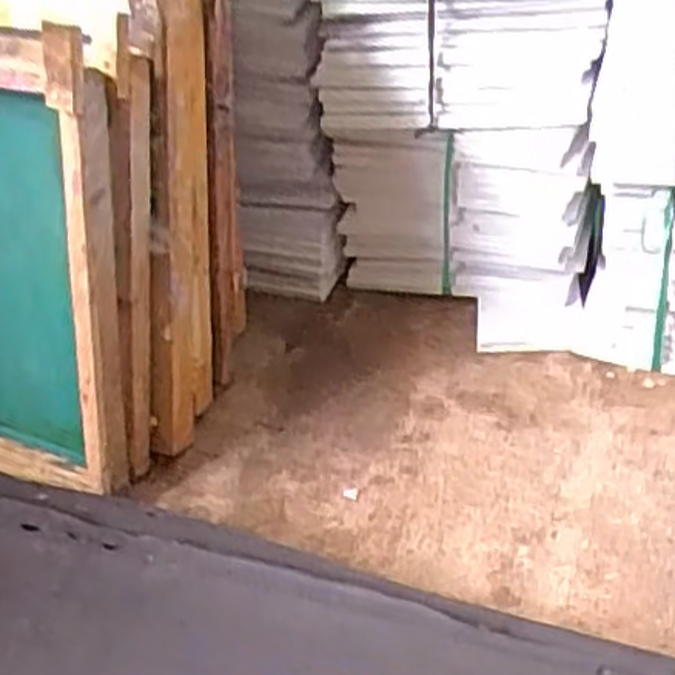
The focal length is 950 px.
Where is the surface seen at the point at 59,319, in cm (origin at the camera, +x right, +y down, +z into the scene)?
(-25.0, -1.4, 89.0)

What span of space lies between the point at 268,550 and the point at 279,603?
6.1 centimetres

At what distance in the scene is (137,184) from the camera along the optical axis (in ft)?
2.763

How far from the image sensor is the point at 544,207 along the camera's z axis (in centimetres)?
97.5

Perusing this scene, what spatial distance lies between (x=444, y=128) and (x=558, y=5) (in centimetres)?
16.5

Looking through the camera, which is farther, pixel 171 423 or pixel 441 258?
pixel 441 258

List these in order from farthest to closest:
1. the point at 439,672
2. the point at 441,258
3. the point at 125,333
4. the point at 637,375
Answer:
the point at 441,258 → the point at 637,375 → the point at 125,333 → the point at 439,672

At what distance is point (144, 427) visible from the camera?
0.898 meters

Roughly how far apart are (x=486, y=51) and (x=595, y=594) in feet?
1.588

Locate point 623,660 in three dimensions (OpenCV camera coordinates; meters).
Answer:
(0.199, 0.225, 0.636)

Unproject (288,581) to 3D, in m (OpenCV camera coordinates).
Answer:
(-0.037, 0.188, 0.725)

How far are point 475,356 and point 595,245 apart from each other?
169 mm

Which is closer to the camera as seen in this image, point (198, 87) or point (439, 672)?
point (439, 672)

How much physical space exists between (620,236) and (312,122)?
337mm

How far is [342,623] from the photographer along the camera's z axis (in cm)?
69.3

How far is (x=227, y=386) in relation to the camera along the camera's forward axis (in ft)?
3.214

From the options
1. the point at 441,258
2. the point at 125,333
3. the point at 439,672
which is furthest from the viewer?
the point at 441,258

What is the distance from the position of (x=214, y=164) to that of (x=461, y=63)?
0.821ft

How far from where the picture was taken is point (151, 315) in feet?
2.865

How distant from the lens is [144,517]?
0.808 m

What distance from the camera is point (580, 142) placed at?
36.19 inches

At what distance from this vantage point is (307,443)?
3.076ft

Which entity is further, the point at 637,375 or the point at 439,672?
the point at 637,375
